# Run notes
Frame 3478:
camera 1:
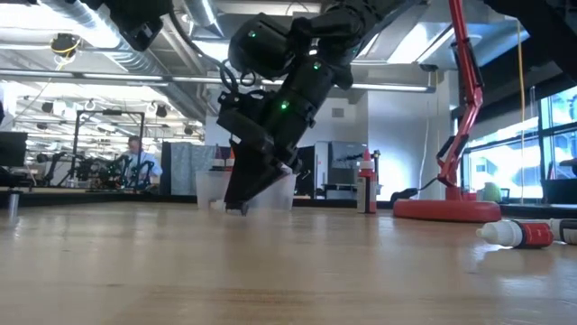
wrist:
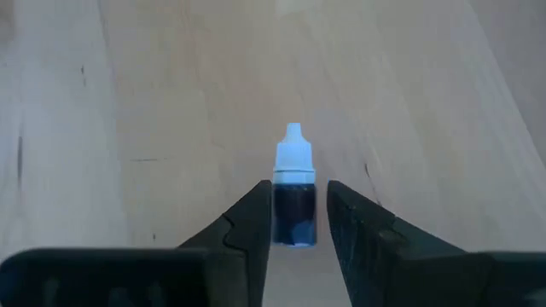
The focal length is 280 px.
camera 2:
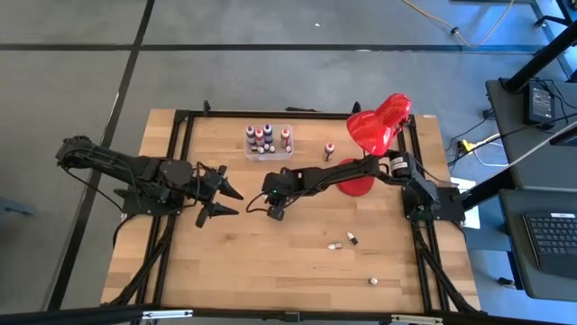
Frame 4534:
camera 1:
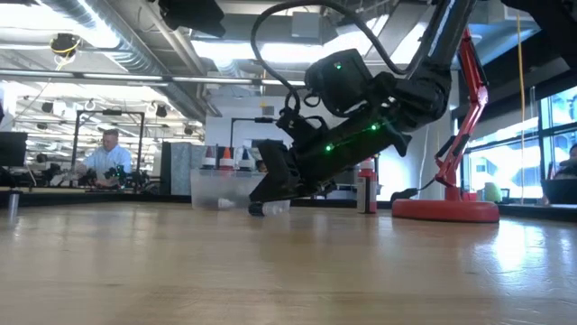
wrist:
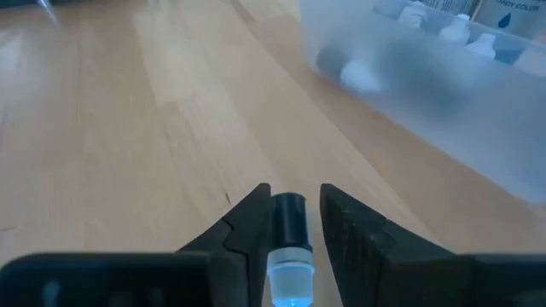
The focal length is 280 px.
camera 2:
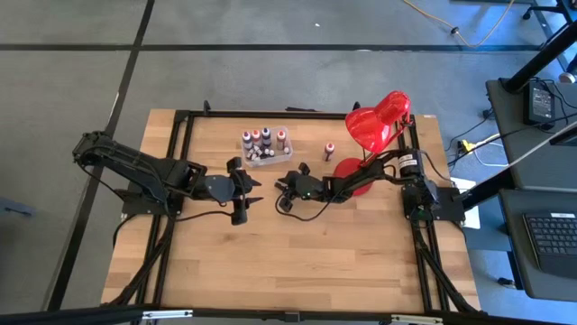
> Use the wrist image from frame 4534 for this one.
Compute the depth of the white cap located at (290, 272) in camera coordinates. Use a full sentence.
The distance from the camera to the white cap located at (290, 272) is 0.086 m.
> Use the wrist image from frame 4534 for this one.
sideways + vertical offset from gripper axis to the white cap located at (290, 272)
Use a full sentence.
Depth aside, aligning with the white cap located at (290, 272) needs a move of 0.005 m left and 0.010 m down.
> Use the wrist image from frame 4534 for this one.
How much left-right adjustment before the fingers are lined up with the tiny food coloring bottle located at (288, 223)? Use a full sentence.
The left/right displacement of the tiny food coloring bottle located at (288, 223) relative to the tool tip is 0.005 m left.
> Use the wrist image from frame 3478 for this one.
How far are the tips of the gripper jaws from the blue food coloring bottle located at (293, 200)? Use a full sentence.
The distance separating the blue food coloring bottle located at (293, 200) from the fingertips is 0.005 m.
